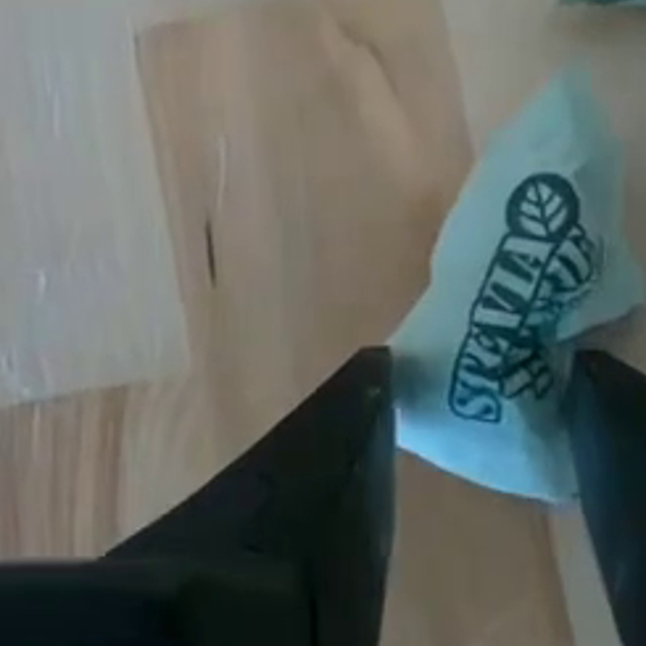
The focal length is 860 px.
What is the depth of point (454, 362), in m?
0.10
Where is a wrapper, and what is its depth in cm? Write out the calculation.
Pixel: (523, 315)
Edge pixels: (461, 477), (591, 97)
Span in pixels = √((591 - 461)² + (477 - 97)²) = 402 px
Actual span ≈ 5.1 cm
Depth = focal length · actual span / span in pixels = 860 · 5.1 / 402 = 10.9 cm
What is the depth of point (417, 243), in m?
0.12
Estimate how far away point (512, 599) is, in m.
0.11
